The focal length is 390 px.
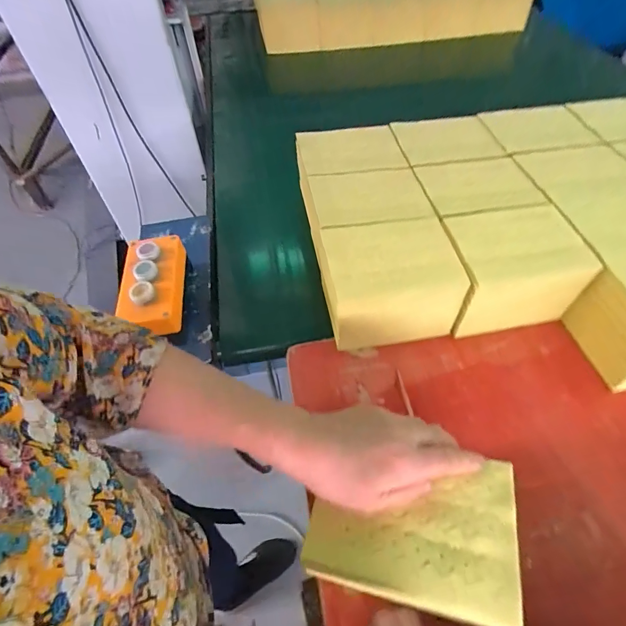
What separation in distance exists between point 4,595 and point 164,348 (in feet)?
0.67

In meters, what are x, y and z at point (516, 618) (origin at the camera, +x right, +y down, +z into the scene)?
(0.142, 0.213, 0.271)

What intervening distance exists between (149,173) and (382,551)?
101.0 cm

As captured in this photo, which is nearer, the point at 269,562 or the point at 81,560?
the point at 81,560

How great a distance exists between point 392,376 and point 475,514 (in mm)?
212

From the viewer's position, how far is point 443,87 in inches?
56.89

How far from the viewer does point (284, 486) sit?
3.980ft

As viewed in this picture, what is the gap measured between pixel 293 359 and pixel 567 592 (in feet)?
1.23

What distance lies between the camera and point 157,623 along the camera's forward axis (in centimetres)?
22.6

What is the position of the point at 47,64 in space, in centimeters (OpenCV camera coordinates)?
(-52.3, -48.9, 76.6)

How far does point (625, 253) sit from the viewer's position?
488 mm

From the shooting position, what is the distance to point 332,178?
59.2cm

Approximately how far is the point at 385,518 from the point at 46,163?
2.15m

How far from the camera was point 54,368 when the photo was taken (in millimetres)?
255

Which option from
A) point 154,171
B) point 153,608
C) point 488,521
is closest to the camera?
point 153,608

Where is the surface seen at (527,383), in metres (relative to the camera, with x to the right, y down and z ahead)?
(0.275, 0.090, 0.499)

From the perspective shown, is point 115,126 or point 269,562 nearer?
point 115,126

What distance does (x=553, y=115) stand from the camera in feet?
2.19

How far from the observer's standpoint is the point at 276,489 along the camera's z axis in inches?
47.50

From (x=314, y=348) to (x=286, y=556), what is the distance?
34.65 inches

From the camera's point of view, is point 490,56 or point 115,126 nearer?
point 115,126

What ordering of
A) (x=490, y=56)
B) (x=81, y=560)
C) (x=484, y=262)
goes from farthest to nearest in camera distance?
(x=490, y=56) > (x=484, y=262) > (x=81, y=560)

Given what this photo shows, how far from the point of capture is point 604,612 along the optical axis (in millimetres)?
357
